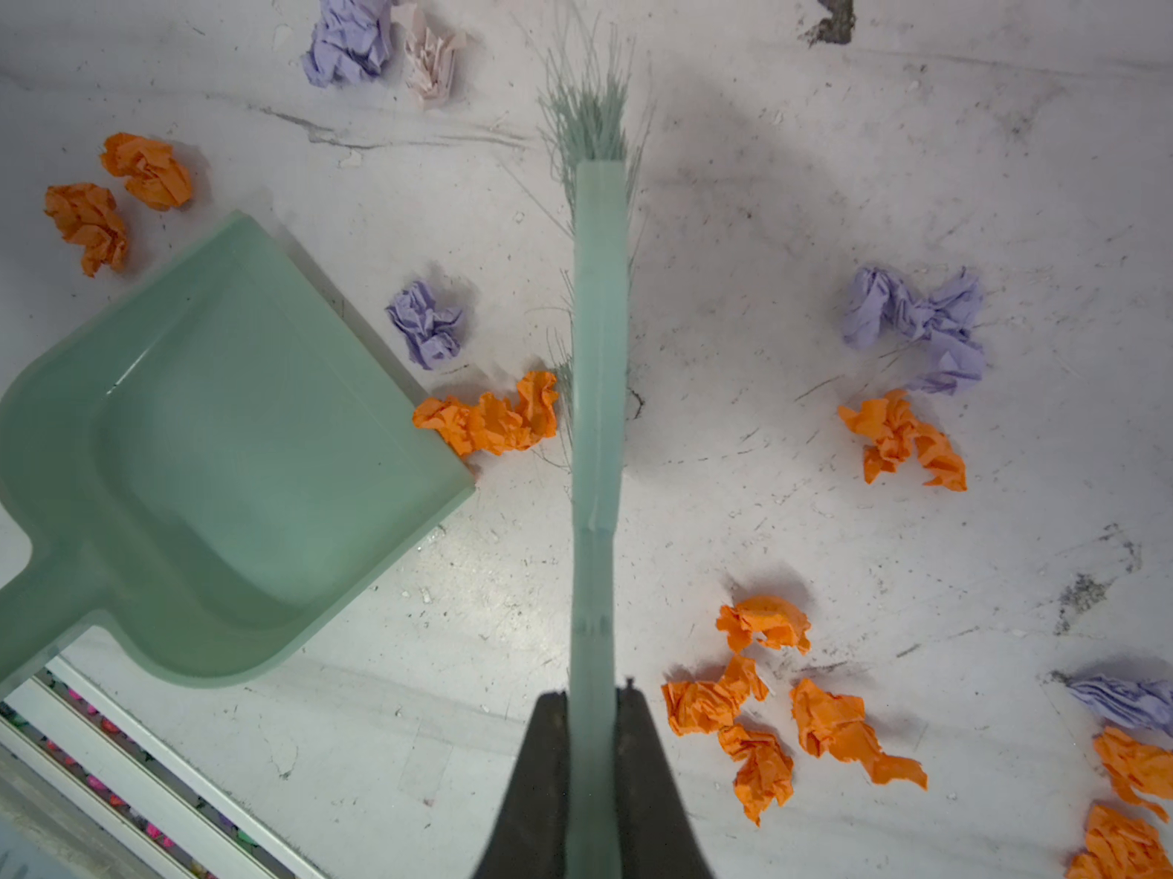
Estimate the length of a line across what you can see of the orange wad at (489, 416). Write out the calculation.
Actual size ≈ 2.6 cm
Opposite edges: (483, 393), (499, 454)
Size in the image = √((499 − 483)² + (454 − 393)²) = 63 px
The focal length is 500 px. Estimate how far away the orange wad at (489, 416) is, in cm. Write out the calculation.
Depth = focal length × actual size / size in the image = 500 × 2.6 / 63 = 20.6 cm
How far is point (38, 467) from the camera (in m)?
0.190
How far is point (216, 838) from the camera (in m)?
0.256
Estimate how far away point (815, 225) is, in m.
0.207
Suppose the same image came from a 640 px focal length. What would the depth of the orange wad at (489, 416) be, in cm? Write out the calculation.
Depth = focal length × actual size / size in the image = 640 × 2.6 / 63 = 26.4 cm
